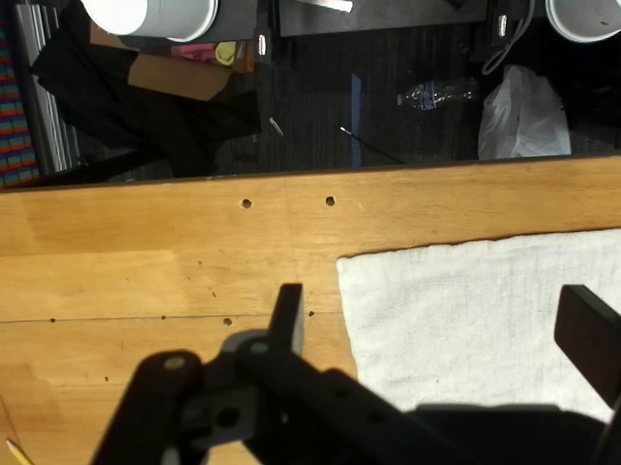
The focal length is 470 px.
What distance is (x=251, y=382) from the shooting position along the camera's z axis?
0.356ft

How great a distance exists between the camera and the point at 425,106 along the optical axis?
1251mm

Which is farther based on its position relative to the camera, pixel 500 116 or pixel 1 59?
pixel 1 59

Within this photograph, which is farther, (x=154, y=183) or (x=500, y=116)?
(x=500, y=116)

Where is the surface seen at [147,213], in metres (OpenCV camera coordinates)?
(-0.161, -0.019, 0.482)

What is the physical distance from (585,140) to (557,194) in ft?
2.542

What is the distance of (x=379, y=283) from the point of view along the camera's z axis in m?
0.459

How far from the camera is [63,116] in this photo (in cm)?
138.9

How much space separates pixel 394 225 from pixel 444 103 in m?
0.907

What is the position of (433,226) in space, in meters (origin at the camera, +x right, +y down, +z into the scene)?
(0.114, -0.006, 0.434)

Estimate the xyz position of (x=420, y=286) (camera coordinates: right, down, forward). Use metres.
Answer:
(0.107, 0.052, 0.453)

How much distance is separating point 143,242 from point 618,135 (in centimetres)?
91.2

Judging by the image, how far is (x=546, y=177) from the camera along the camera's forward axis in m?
0.400

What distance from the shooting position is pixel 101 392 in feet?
1.870

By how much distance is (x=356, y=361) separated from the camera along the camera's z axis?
1.623 ft

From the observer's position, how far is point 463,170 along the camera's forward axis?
1.349 ft

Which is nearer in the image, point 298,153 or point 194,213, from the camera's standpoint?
point 194,213

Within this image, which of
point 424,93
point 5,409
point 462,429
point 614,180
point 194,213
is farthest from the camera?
point 424,93

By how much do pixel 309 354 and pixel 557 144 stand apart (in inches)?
30.58

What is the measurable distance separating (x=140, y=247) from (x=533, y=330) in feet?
1.316

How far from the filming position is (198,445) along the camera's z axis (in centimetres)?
11.2

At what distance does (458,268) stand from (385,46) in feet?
3.072

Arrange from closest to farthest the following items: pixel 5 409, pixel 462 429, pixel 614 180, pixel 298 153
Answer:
1. pixel 462 429
2. pixel 614 180
3. pixel 5 409
4. pixel 298 153
